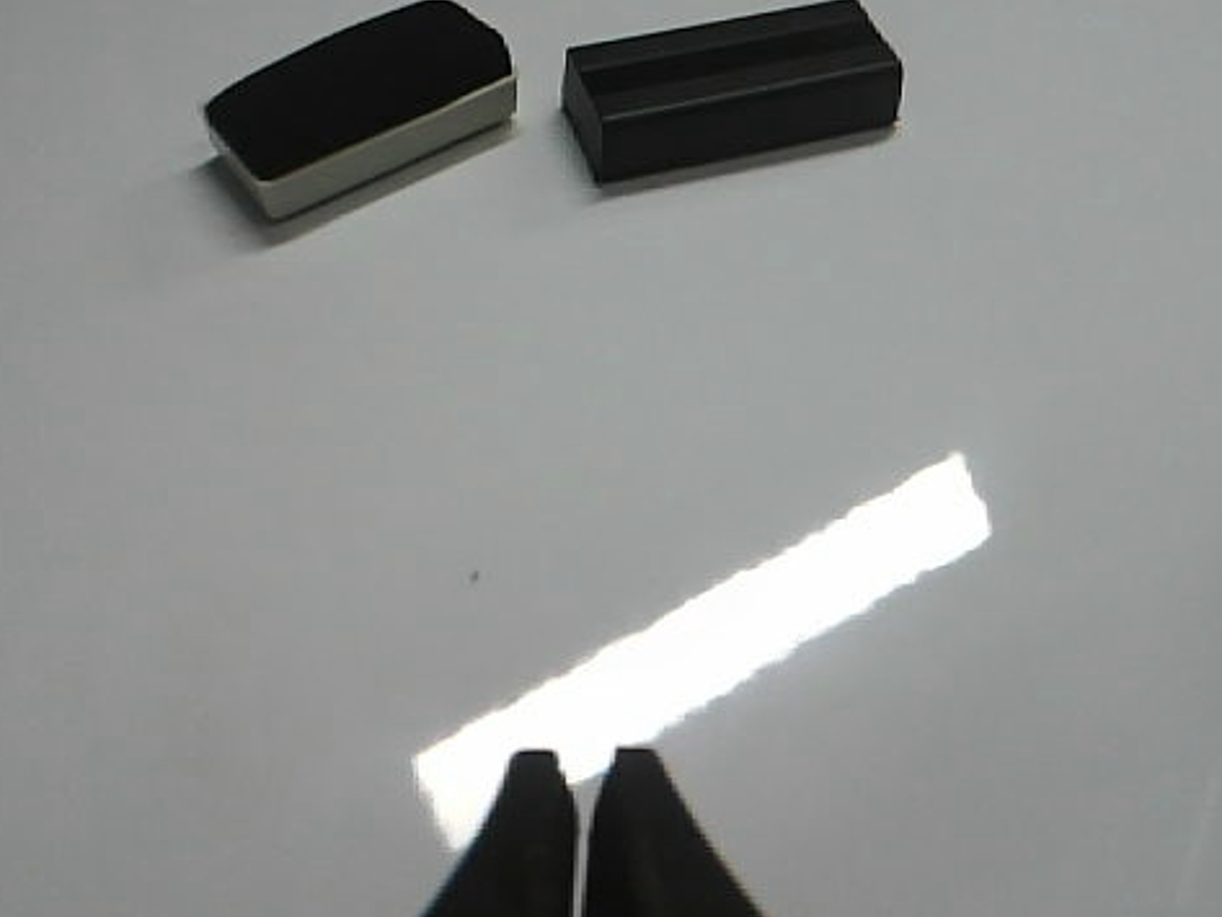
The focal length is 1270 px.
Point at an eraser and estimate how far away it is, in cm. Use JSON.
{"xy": [412, 78], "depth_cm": 48.7}
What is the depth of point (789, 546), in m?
0.394
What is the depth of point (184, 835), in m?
0.345
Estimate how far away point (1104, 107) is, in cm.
51.0
